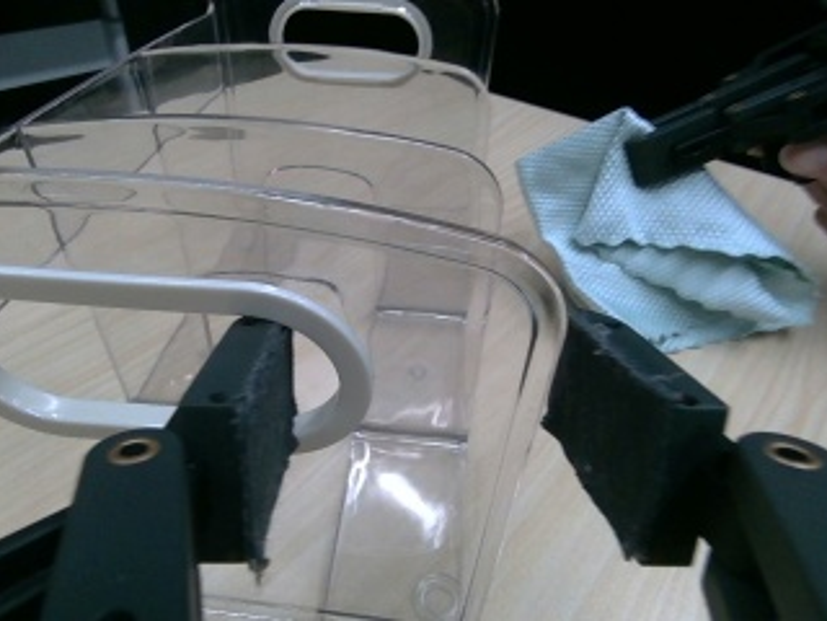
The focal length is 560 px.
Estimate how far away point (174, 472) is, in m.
0.062
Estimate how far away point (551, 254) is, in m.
0.341
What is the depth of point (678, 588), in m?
0.188
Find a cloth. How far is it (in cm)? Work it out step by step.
Position in the image: (665, 260)
Opposite edges: (548, 145), (743, 334)
Span in pixels = sqrt((743 - 548)^2 + (334 - 145)^2) = 272 px
Physical span: about 13.9 cm
Distance = focal length * physical span / span in pixels = 560 * 13.9 / 272 = 28.6 cm
